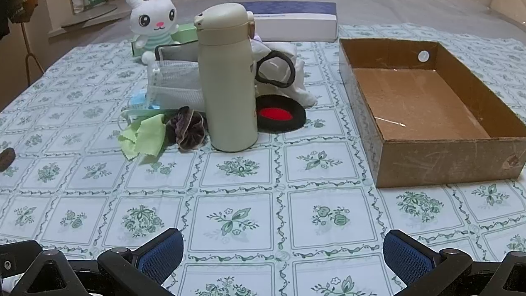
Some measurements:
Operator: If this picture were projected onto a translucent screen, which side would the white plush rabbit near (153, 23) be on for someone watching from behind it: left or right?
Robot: right
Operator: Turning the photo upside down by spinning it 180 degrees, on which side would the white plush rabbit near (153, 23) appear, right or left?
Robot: right
